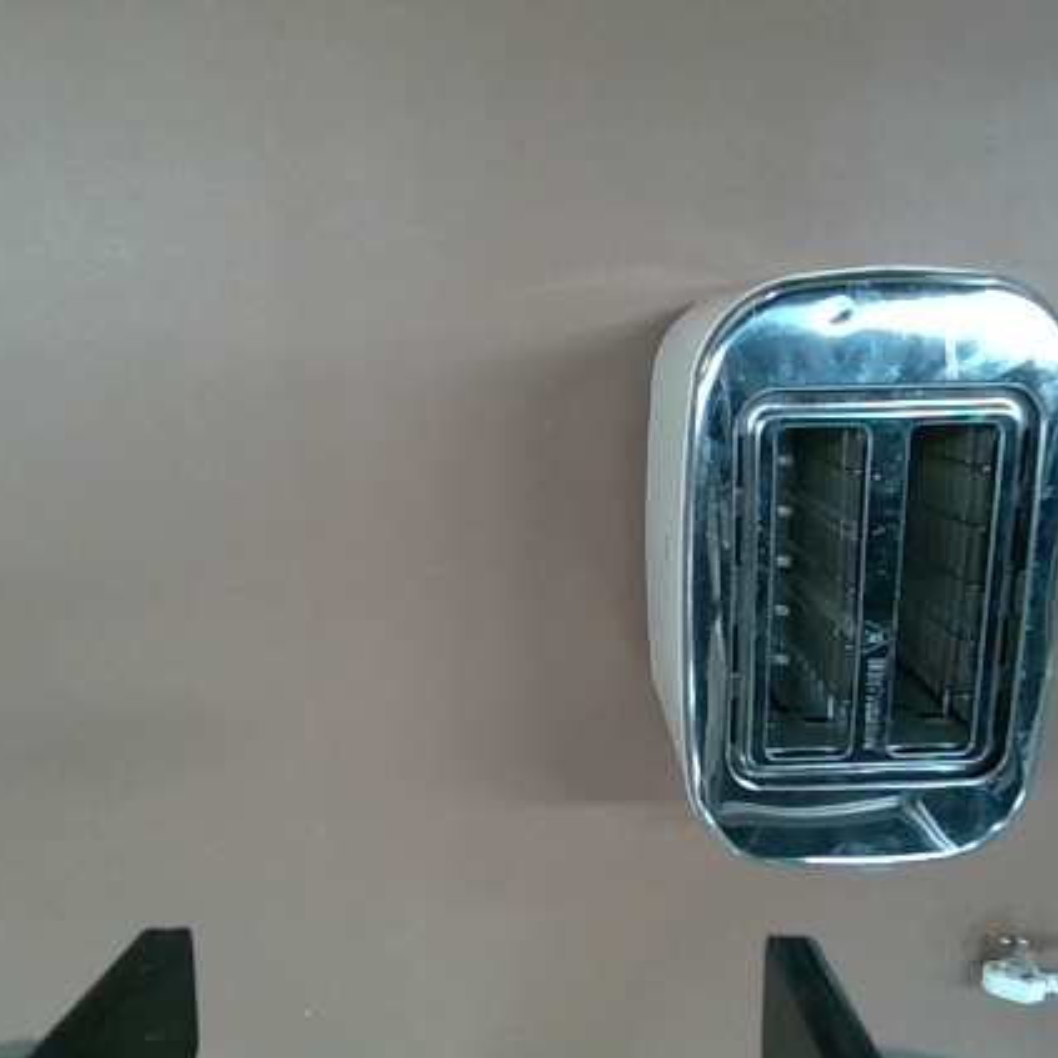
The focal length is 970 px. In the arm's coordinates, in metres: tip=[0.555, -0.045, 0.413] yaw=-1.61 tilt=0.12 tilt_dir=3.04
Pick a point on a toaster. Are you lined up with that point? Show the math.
Toaster: pixel (869, 604)
Where the gripper would land: (530, 540)
Gap right in the picture ≈ 0.141 m
Gap up in the picture ≈ 0.003 m
Picture right, in the arm's axes = (cos(yaw), sin(yaw)) = (cos(-1.61), sin(-1.61)) = (-0.039, -0.999)
Picture up, in the arm's axes = (-sin(yaw), cos(yaw)) = (0.999, -0.039)
Move = gap right × picture right + gap up × picture up = 0.141 × (-0.039, -0.999) + 0.003 × (0.999, -0.039) = (-0.003, -0.141) m
New position = tip + move = (0.555, -0.045) + (-0.003, -0.141) = (0.552, -0.186) m
Length of the move = √((-0.003)² + (-0.141)²) = 0.141 m
Lined up (within 0.02 m)? 0.141 ≥ 0.02, so no
